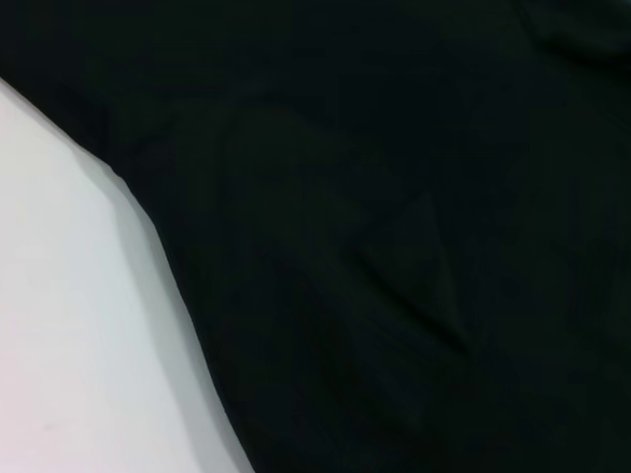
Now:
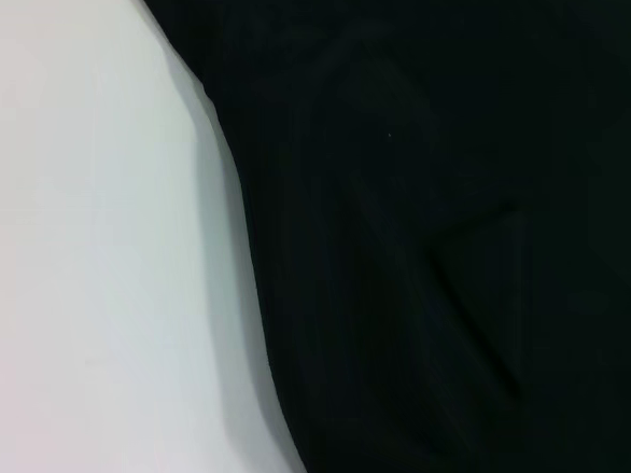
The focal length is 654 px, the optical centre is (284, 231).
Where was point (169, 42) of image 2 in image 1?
[73, 141]
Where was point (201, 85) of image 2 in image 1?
[109, 167]
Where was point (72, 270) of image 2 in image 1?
[15, 351]
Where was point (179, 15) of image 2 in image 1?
[77, 117]
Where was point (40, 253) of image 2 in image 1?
out of view
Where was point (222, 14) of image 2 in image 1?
[116, 106]
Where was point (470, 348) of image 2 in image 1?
[411, 326]
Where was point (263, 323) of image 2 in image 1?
[208, 353]
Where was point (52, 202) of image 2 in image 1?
out of view
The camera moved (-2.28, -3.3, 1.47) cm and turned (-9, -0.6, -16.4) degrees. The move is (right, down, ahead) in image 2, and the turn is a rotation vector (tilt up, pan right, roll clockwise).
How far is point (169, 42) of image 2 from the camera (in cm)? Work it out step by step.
Match in image 1: (73, 141)
Lens distortion: small
Without the rotation = (73, 141) rotated by (9, 0.6, 16.4) degrees = (122, -23)
Parallax in y = -23 - 42 = -65 px
Pixels from centre = -23 - 231 = -254 px
Depth = (focal length * move down - pixels from centre * move ahead) / parallax = (654 * (-3.3) - (-254) * 1.47) / (-65) = (-2158.2 - (-373.38)) / (-65) = -1784.82 / (-65) = 27.5 cm
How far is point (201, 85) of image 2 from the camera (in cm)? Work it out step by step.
Match in image 1: (109, 167)
Lens distortion: small
Without the rotation = (109, 167) rotated by (9, 0.6, 16.4) degrees = (151, 14)
Parallax in y = 14 - 85 = -71 px
Pixels from centre = 14 - 231 = -217 px
Depth = (focal length * move down - pixels from centre * move ahead) / parallax = (654 * (-3.3) - (-217) * 1.47) / (-71) = (-2158.2 - (-318.99)) / (-71) = -1839.21 / (-71) = 25.9 cm
